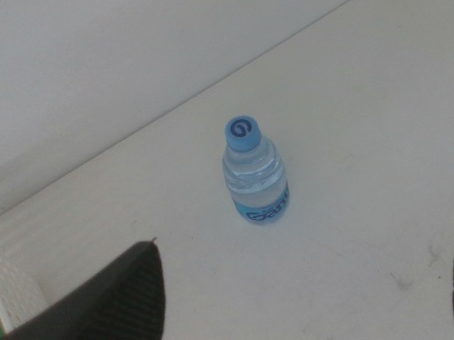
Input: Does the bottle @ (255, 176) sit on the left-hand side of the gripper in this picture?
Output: yes
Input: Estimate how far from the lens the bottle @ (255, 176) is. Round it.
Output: about 47 cm
